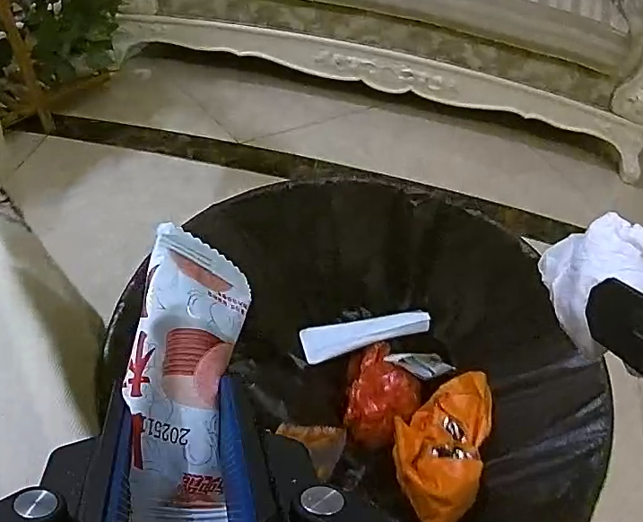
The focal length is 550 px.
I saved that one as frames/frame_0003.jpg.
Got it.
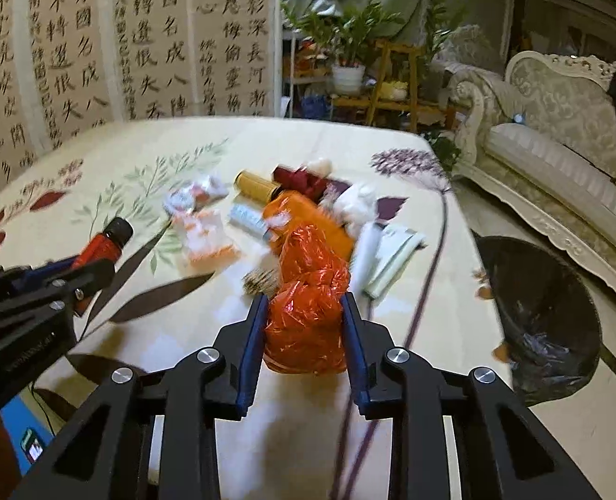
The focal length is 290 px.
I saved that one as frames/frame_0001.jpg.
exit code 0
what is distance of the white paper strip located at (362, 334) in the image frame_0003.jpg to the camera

About 0.36 m from the camera.

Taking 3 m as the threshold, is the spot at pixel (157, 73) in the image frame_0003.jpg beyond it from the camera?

nope

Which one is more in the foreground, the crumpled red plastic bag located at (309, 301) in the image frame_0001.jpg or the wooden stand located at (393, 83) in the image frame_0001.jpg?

The crumpled red plastic bag is in front.

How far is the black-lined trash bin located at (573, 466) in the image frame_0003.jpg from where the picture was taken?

I'd estimate 0.25 m.

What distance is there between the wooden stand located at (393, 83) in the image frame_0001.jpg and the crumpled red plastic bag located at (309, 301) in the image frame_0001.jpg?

About 1.28 m apart.

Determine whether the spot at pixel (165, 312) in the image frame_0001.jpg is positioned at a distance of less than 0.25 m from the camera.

yep

